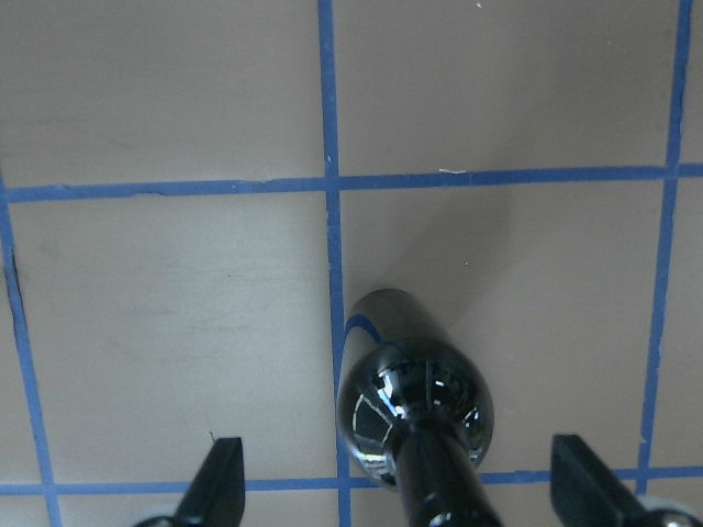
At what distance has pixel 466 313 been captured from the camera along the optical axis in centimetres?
38.1

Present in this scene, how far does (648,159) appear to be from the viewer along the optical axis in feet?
1.176

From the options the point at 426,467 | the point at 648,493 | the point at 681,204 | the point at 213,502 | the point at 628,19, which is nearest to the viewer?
the point at 213,502

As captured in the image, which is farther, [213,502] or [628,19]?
[628,19]

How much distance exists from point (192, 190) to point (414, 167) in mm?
159

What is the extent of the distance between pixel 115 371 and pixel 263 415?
11.8cm

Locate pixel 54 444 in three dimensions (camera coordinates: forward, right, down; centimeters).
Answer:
(40.4, -24.1, 14.5)

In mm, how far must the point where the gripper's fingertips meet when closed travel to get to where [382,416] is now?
65

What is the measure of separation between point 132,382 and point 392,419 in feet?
0.843

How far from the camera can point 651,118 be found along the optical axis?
13.89 inches

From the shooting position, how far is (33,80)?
0.349 metres

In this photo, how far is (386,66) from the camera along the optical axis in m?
0.347

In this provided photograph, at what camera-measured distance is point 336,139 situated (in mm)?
356

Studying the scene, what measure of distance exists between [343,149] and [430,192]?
0.069 metres

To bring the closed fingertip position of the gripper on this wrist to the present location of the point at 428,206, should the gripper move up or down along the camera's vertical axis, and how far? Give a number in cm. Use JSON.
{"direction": "up", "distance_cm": 9.9}

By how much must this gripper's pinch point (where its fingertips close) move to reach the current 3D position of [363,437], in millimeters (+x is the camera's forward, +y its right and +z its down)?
(69, -9, 21)

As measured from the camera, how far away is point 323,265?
37.4cm

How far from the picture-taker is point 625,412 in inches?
15.63

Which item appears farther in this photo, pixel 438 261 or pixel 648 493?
pixel 648 493

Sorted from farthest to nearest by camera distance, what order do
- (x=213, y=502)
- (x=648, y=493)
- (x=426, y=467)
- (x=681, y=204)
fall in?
1. (x=648, y=493)
2. (x=681, y=204)
3. (x=426, y=467)
4. (x=213, y=502)

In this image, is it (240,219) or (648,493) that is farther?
(648,493)

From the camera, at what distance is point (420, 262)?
374 mm

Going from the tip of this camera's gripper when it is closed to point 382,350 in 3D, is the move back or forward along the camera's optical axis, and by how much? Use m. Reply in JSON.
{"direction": "forward", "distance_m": 0.085}

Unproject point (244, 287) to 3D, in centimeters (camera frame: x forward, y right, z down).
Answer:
(37.8, -8.3, 1.8)

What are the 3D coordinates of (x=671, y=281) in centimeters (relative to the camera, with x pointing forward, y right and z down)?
(37.6, 23.4, 1.4)

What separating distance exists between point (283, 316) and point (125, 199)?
142 millimetres

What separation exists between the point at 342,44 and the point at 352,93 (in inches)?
1.29
